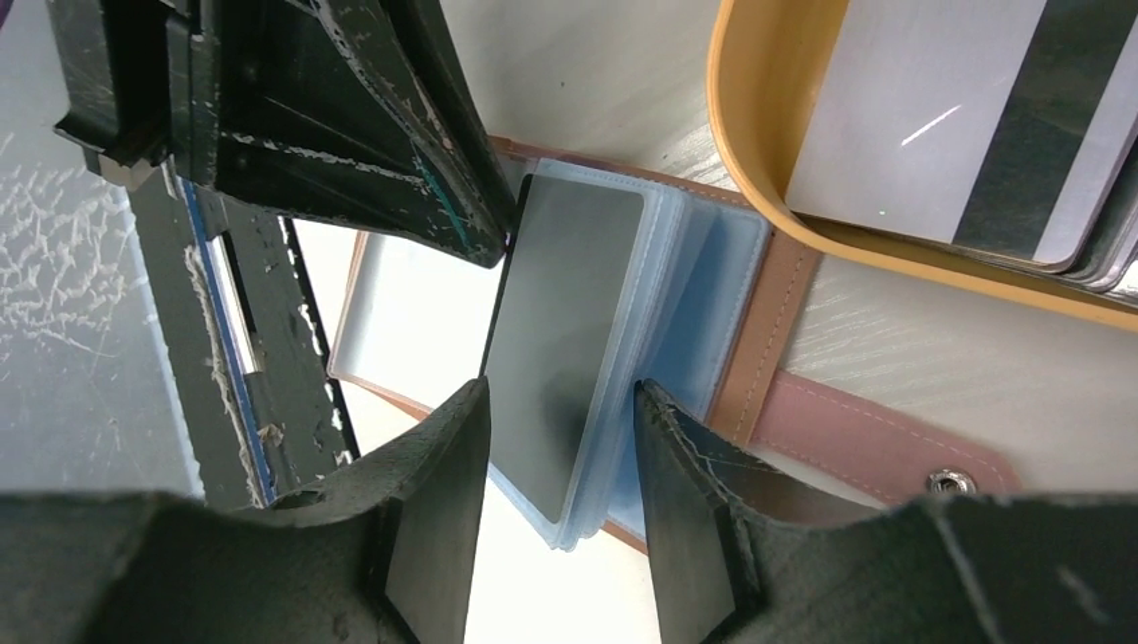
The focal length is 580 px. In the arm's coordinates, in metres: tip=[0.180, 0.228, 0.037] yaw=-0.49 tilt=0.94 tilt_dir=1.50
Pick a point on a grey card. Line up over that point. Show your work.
Grey card: pixel (557, 336)
Where the gripper would land: (561, 388)
Offset right in the image ≈ -0.004 m
Offset up in the image ≈ 0.014 m
Image right, in the arm's axes = (cos(yaw), sin(yaw)) = (cos(-0.49), sin(-0.49)) = (0.882, -0.471)
Image up, in the arm's axes = (-sin(yaw), cos(yaw)) = (0.471, 0.882)
Move = offset right · image right + offset up · image up = -0.004 · (0.882, -0.471) + 0.014 · (0.471, 0.882) = (0.003, 0.014) m
New position = tip + move = (0.180, 0.228) + (0.003, 0.014) = (0.183, 0.242) m
Distance to move = √(0.003² + 0.014²) = 0.014 m
Lined up to begin with (within 0.02 m)? 0.014 < 0.02, so yes
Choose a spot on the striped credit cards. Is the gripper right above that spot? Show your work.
Striped credit cards: pixel (940, 122)
Where the gripper would land: (561, 388)
Offset right in the image ≈ 0.081 m
Offset up in the image ≈ 0.058 m
Image right, in the arm's axes = (cos(yaw), sin(yaw)) = (cos(-0.49), sin(-0.49)) = (0.882, -0.471)
Image up, in the arm's axes = (-sin(yaw), cos(yaw)) = (0.471, 0.882)
Move = offset right · image right + offset up · image up = 0.081 · (0.882, -0.471) + 0.058 · (0.471, 0.882) = (0.099, 0.013) m
New position = tip + move = (0.180, 0.228) + (0.099, 0.013) = (0.279, 0.241) m
Distance to move = √(0.099² + 0.013²) = 0.100 m
Lined up (within 0.02 m)? 0.100 ≥ 0.02, so no
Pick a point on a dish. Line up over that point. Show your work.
Dish: pixel (730, 134)
Where the gripper would land: (561, 388)
Offset right in the image ≈ 0.045 m
Offset up in the image ≈ 0.057 m
Image right, in the arm's axes = (cos(yaw), sin(yaw)) = (cos(-0.49), sin(-0.49)) = (0.882, -0.471)
Image up, in the arm's axes = (-sin(yaw), cos(yaw)) = (0.471, 0.882)
Move = offset right · image right + offset up · image up = 0.045 · (0.882, -0.471) + 0.057 · (0.471, 0.882) = (0.067, 0.029) m
New position = tip + move = (0.180, 0.228) + (0.067, 0.029) = (0.247, 0.257) m
Distance to move = √(0.067² + 0.029²) = 0.073 m
Lined up to begin with (within 0.02 m)? 0.073 ≥ 0.02, so no
